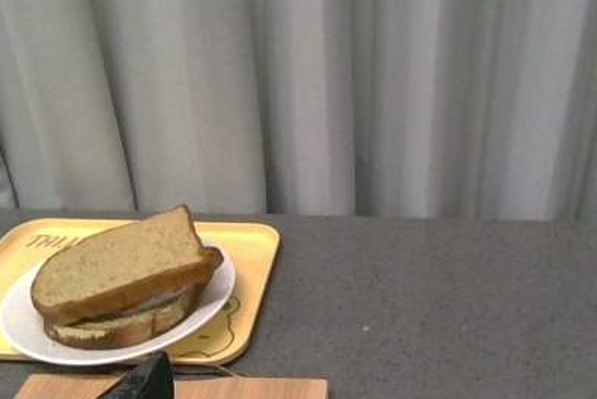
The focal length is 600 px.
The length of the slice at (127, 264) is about 14 centimetres.
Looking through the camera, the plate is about 51 centimetres away.
